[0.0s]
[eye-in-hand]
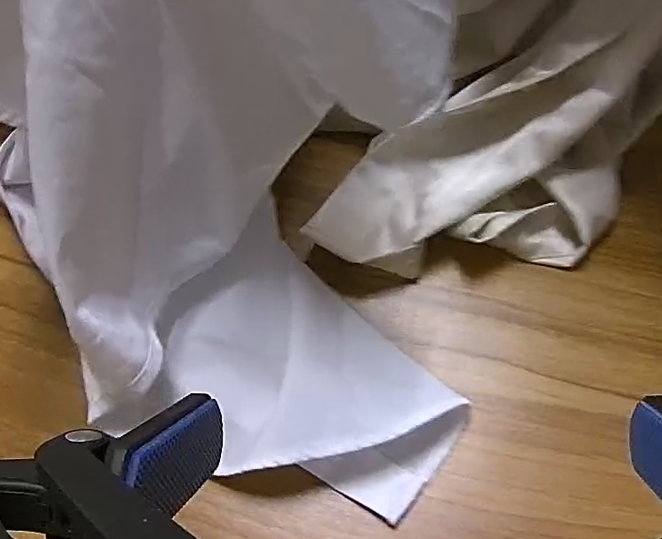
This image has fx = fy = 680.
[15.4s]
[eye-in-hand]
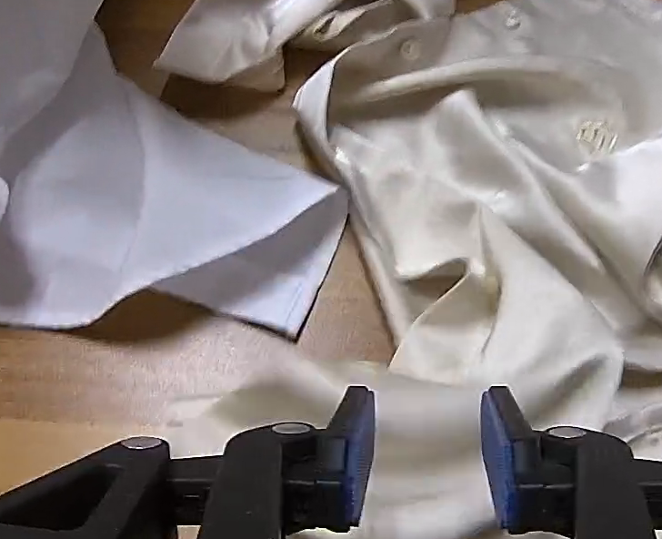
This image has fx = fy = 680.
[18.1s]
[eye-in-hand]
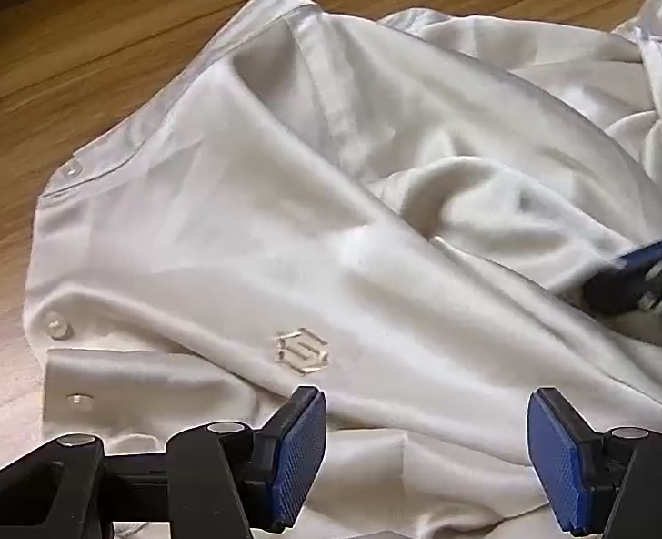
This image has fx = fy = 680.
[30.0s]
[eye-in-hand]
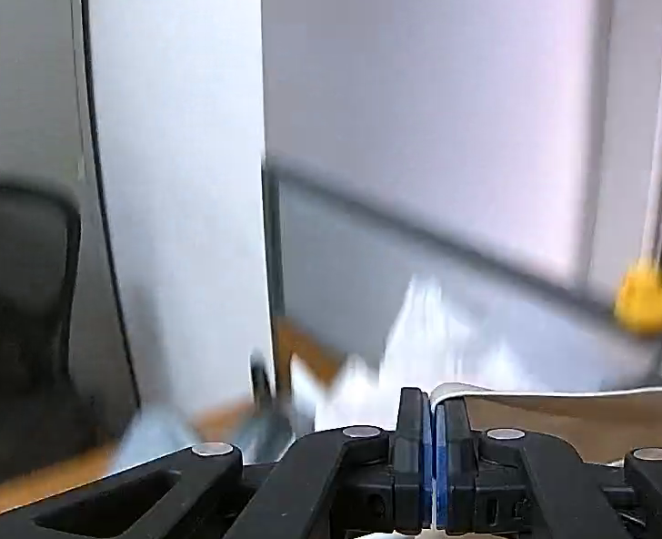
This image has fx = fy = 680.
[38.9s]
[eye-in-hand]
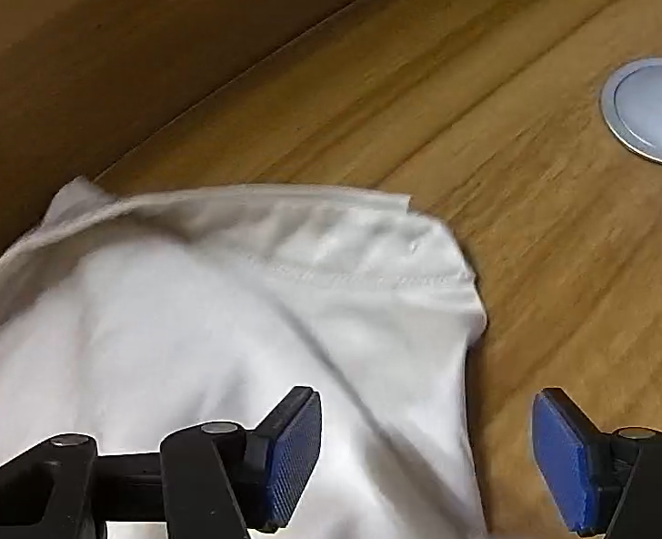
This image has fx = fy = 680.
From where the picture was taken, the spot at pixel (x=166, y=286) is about 25.1 centimetres away.
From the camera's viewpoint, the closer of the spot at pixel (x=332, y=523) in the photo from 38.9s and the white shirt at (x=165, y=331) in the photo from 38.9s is the spot at pixel (x=332, y=523) in the photo from 38.9s.
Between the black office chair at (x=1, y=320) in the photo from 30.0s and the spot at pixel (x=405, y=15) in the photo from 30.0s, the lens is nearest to the spot at pixel (x=405, y=15) in the photo from 30.0s.
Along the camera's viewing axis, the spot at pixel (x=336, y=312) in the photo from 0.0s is 33.1 centimetres out.
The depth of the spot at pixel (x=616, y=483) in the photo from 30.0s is 8.5 centimetres.
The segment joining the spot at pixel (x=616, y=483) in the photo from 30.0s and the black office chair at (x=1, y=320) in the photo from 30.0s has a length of 161.1 centimetres.
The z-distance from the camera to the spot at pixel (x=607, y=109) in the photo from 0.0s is 34.1 centimetres.
